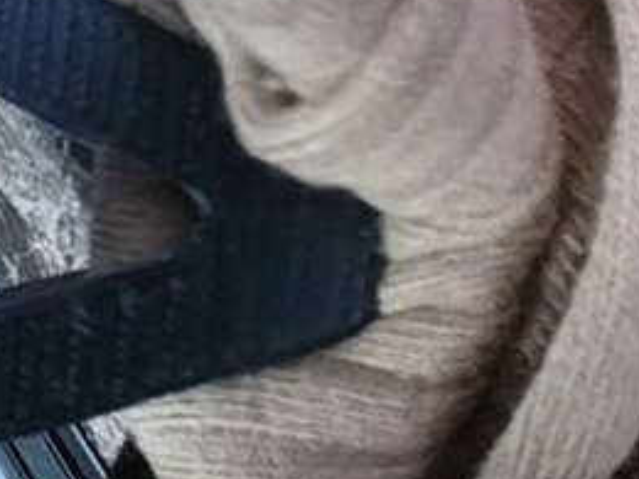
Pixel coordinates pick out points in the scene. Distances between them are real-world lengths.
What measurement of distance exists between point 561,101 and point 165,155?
1.14 inches

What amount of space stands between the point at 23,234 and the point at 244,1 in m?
0.110

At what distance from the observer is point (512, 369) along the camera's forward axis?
65 mm

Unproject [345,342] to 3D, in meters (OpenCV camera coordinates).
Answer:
(0.002, 0.008, 0.065)

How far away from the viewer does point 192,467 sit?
2.55 inches

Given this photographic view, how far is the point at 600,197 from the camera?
5.8 cm

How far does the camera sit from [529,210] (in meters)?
0.060

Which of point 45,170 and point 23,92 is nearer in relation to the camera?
point 23,92

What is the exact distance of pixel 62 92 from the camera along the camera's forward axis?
0.178 ft

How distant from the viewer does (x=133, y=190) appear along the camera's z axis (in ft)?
0.202

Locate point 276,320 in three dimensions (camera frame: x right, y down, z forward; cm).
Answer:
(-0.3, 0.6, 6.1)

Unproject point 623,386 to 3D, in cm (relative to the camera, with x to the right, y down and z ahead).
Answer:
(2.2, 1.1, 5.8)

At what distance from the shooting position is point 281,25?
4.9 centimetres

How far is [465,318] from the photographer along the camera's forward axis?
6.3cm

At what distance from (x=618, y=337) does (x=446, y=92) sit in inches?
0.85

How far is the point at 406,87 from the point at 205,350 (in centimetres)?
2.4

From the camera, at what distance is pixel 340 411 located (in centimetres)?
6.4

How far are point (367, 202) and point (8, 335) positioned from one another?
0.089 ft

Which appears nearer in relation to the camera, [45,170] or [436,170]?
[436,170]
